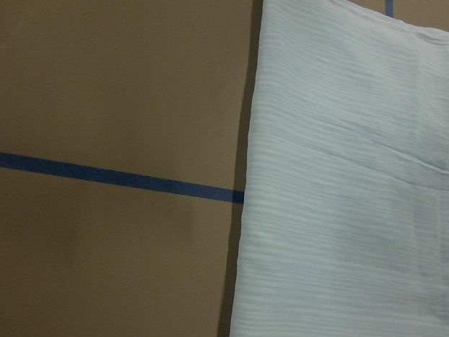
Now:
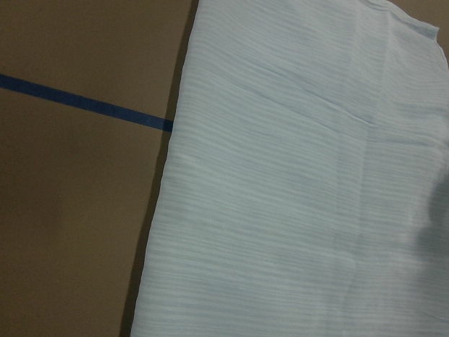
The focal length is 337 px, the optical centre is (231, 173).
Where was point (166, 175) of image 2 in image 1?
[243, 255]
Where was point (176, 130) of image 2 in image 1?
[249, 204]
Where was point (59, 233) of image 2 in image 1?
[143, 333]
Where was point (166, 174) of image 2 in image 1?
[243, 254]
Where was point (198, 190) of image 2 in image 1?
[278, 268]
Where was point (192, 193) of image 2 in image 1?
[272, 273]
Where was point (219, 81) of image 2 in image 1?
[288, 145]
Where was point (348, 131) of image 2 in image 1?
[422, 182]
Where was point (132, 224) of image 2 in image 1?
[214, 313]
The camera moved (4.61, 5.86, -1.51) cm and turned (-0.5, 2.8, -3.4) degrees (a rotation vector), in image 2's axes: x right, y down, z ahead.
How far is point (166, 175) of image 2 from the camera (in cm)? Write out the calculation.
Match in image 1: (243, 255)
Lens distortion: small
Corrected for the turn = (243, 255) rotated by (0.5, -2.8, 3.4) degrees = (222, 252)
Disparity in y = 252 − 175 = 77 px
Pixels from centre = 252 − 173 = 79 px
Depth = (focal length × move down − pixels from centre × move ahead) / disparity = (337 × 5.86 − 79 × (-1.51)) / 77 = (1974.82 − (-119.29)) / 77 = 2094.11 / 77 = 27.2 cm
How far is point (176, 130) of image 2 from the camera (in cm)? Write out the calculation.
Match in image 1: (249, 204)
Lens distortion: small
Corrected for the turn = (249, 204) rotated by (0.5, -2.8, 3.4) degrees = (231, 202)
Disparity in y = 202 − 130 = 72 px
Pixels from centre = 202 − 173 = 29 px
Depth = (focal length × move down − pixels from centre × move ahead) / disparity = (337 × 5.86 − 29 × (-1.51)) / 72 = (1974.82 − (-43.79)) / 72 = 2018.61 / 72 = 28.0 cm
